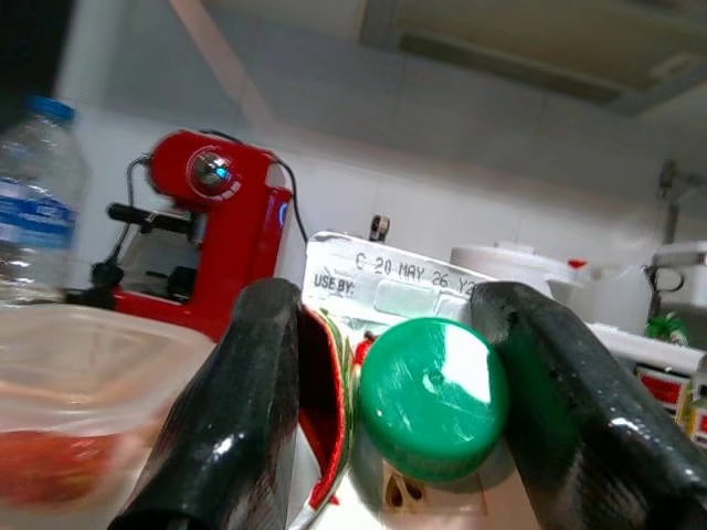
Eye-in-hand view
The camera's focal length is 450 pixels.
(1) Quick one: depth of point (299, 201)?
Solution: 0.847 m
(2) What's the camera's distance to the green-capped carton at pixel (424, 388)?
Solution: 0.074 m
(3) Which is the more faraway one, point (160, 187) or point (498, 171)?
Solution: Point (498, 171)
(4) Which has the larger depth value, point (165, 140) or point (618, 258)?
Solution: Point (618, 258)
